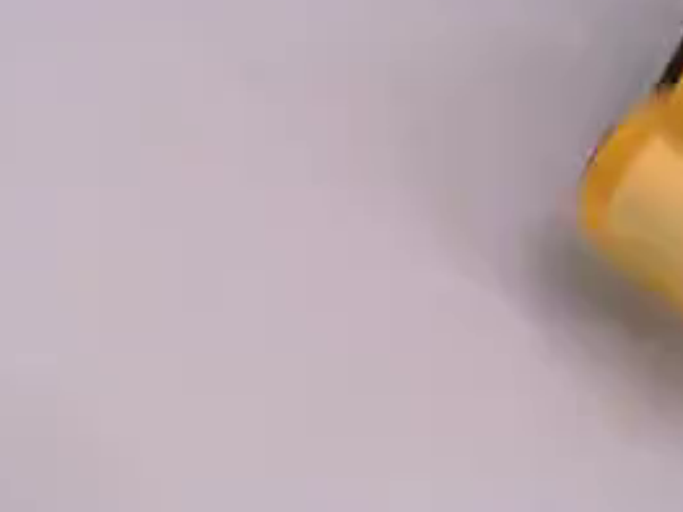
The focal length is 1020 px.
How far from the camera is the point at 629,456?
23.7 cm

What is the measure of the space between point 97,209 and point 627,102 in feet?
0.512

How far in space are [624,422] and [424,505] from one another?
5.3 centimetres

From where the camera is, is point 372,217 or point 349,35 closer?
point 372,217

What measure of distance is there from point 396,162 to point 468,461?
9.0cm

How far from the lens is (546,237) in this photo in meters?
0.272

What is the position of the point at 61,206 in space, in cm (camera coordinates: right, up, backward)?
(-7.6, 1.3, -27.0)

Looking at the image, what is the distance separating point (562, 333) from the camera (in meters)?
0.255

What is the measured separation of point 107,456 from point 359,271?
0.259 ft

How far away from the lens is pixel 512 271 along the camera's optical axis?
26.5 centimetres

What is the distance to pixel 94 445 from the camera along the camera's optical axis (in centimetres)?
23.1

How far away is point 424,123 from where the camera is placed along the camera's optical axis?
29.4 centimetres

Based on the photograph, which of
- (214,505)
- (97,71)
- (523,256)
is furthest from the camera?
(97,71)

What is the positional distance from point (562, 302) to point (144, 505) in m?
0.115

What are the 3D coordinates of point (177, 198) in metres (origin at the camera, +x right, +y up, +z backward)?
(-0.045, 0.015, -0.274)

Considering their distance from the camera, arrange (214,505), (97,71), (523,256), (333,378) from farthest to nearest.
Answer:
1. (97,71)
2. (523,256)
3. (333,378)
4. (214,505)

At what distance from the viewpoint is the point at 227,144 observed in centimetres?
28.6

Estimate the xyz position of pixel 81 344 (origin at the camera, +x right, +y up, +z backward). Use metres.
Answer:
(-0.064, -0.022, -0.246)

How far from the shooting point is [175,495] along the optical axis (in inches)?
8.85

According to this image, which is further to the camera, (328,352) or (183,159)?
(183,159)

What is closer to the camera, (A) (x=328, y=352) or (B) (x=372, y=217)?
(A) (x=328, y=352)

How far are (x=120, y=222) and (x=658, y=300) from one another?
141 millimetres

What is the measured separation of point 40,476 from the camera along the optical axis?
225 mm
